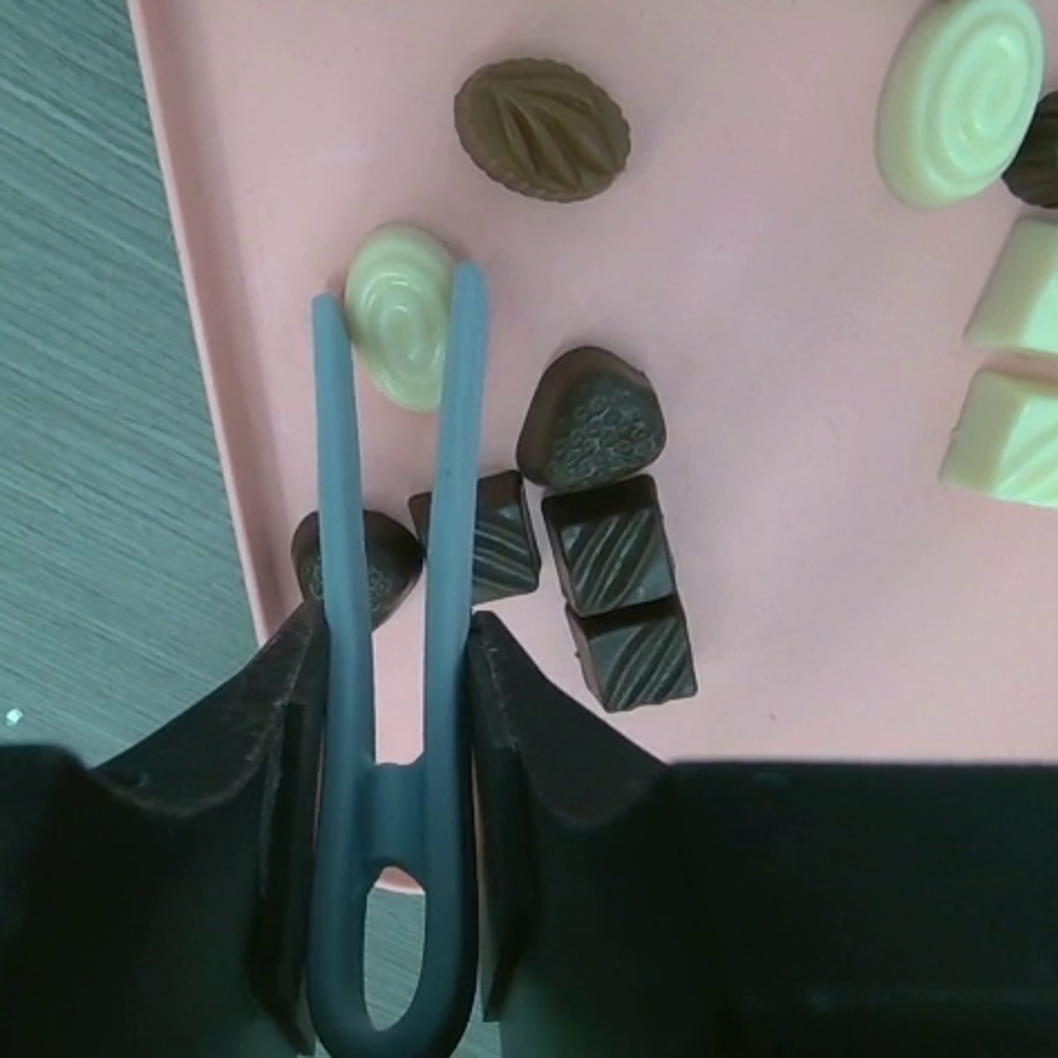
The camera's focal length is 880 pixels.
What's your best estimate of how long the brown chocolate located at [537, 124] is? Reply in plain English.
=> From one end to the other, the brown chocolate located at [537, 124] is roughly 3 centimetres.
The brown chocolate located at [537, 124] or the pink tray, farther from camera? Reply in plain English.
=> Seen from the camera, of the brown chocolate located at [537, 124] and the pink tray the further one is the pink tray.
